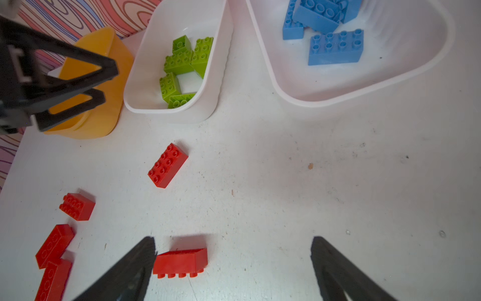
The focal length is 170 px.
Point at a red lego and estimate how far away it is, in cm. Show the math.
Pixel: (166, 167)
Endpoints: (158, 159), (176, 173)
Span in the image = √((176 − 158)² + (173 − 159)²) = 23 px
Actual span ≈ 3.6 cm
Depth = focal length × actual span / span in the image = 170 × 3.6 / 23 = 26.6 cm
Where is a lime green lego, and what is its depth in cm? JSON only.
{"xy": [204, 44], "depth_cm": 28.6}
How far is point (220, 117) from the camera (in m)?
0.287
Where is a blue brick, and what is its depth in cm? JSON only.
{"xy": [334, 48], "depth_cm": 22.7}
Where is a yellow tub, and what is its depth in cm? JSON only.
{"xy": [94, 123], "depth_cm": 33.2}
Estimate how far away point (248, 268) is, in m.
0.208
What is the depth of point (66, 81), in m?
0.159
